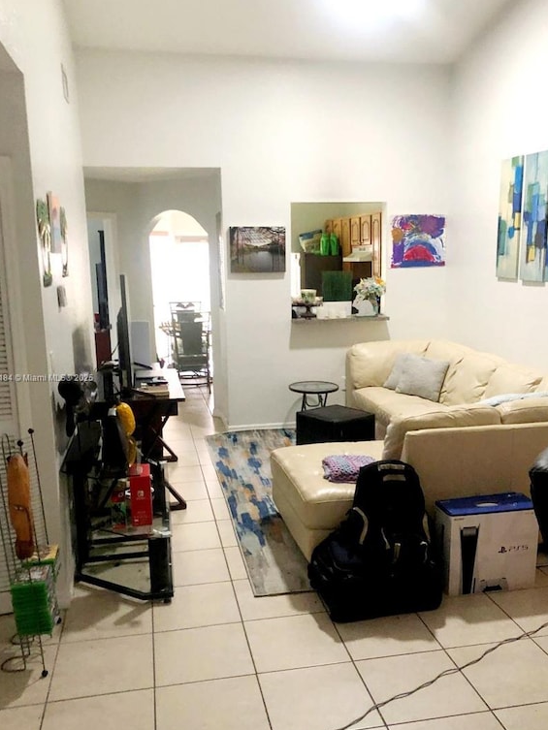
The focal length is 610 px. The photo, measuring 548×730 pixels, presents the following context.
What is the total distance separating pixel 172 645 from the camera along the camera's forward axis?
8.12 ft

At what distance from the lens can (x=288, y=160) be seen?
532 centimetres

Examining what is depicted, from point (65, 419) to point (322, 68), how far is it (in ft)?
12.7

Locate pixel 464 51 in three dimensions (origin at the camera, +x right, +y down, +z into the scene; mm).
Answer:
(1587, -2613, 5180)

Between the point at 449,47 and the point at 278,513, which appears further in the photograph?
the point at 449,47

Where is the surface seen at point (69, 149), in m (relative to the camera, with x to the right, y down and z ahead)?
(-1.35, -1.42, 4.09)

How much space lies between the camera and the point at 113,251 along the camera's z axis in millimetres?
7084

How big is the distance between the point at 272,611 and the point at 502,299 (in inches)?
123

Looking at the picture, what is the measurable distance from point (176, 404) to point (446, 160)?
139 inches

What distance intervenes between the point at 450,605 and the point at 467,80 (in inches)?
170

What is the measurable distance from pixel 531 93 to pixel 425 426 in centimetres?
279

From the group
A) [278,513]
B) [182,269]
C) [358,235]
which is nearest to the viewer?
[278,513]

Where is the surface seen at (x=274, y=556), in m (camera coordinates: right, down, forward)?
(0.01, 1.00, 3.18)

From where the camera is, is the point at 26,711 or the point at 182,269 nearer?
the point at 26,711

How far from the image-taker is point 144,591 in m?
2.87

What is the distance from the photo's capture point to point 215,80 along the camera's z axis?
16.8ft

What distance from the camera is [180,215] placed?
11.2m

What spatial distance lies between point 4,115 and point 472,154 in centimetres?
391

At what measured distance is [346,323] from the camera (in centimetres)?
569

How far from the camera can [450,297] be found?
5.68 metres

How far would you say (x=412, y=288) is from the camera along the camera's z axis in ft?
18.7

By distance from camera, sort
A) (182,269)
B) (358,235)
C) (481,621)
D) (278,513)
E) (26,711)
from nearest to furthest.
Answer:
1. (26,711)
2. (481,621)
3. (278,513)
4. (358,235)
5. (182,269)

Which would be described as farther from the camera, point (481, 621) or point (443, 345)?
point (443, 345)
